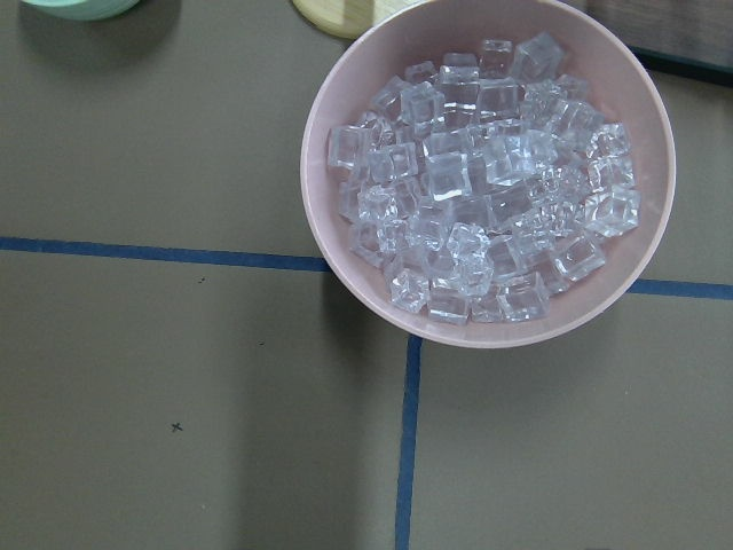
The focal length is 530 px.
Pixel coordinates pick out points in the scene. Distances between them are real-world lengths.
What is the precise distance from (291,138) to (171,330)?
0.558ft

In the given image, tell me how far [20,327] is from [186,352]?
0.431 ft

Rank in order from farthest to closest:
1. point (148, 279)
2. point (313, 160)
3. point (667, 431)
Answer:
point (148, 279), point (667, 431), point (313, 160)

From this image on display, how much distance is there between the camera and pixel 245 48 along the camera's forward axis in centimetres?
41.2

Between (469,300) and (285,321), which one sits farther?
(285,321)

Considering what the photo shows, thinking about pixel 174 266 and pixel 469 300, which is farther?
pixel 174 266

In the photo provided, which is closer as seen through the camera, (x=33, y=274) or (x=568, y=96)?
(x=568, y=96)

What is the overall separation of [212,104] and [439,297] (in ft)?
0.769

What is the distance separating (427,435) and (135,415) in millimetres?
213

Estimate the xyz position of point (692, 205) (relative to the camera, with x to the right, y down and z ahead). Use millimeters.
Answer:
(231, -48, 377)

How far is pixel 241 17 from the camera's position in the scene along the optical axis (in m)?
0.416

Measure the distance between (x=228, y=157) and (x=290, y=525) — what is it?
10.72 inches

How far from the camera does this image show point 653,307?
37.1 centimetres

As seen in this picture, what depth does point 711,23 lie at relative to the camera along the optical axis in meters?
0.382

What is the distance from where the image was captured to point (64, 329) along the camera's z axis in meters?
0.398

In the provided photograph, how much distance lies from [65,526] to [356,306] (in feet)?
0.867

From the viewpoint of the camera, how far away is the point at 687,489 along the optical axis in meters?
0.357

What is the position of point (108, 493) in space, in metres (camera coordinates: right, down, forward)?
(-0.188, 0.159, 0.383)

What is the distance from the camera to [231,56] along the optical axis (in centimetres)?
41.3

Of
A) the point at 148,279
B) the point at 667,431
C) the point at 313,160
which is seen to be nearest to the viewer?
the point at 313,160

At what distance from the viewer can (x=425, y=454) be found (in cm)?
37.1

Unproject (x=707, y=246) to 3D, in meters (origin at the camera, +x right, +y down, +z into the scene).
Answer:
(0.240, -0.019, 0.373)

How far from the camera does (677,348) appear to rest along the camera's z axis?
367mm
